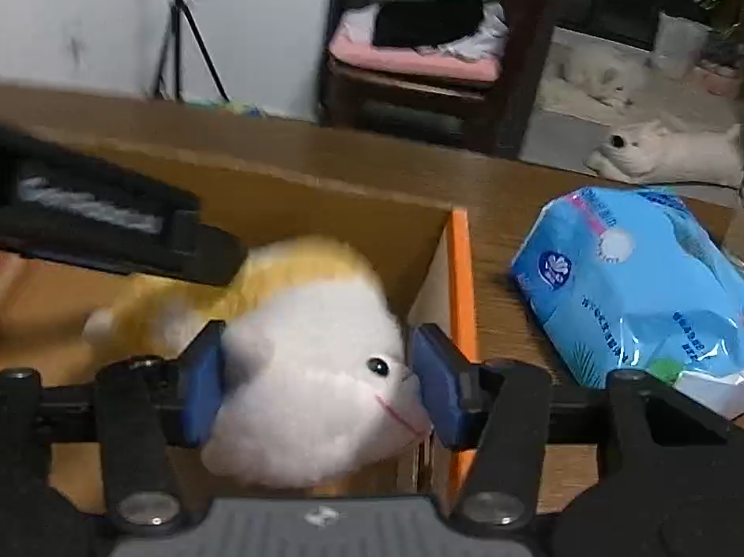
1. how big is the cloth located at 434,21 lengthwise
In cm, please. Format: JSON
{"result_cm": 26.7}
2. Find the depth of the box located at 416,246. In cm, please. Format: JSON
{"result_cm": 24.3}
